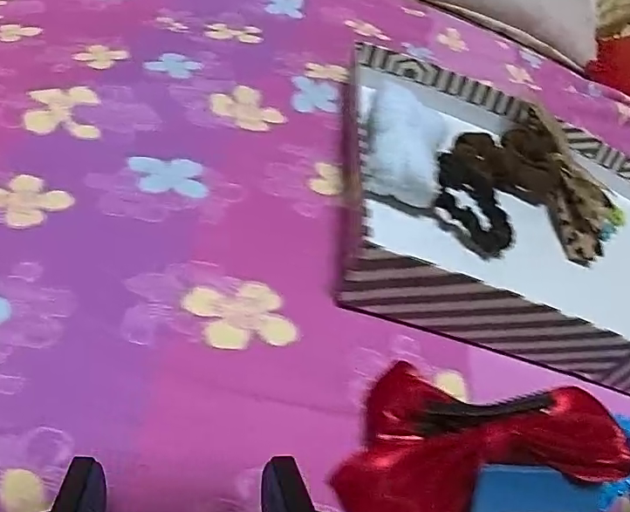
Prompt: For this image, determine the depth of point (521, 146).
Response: Approximately 35.2 centimeters.

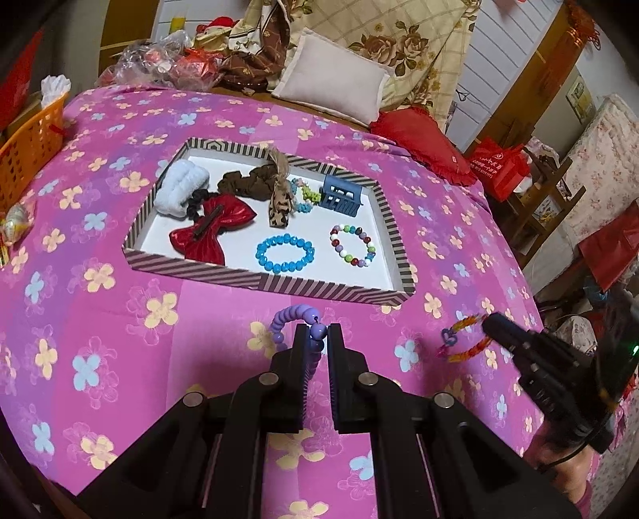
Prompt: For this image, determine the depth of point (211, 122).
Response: Approximately 41.3 centimeters.

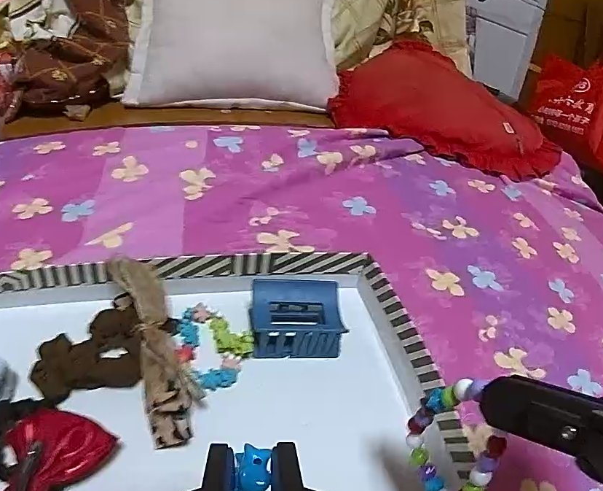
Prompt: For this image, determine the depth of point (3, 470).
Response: Approximately 18.1 centimeters.

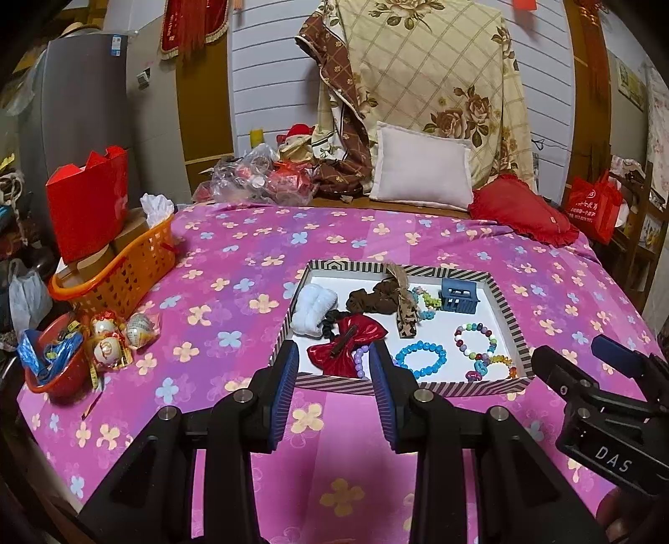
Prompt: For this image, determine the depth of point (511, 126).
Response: Approximately 71.7 centimeters.

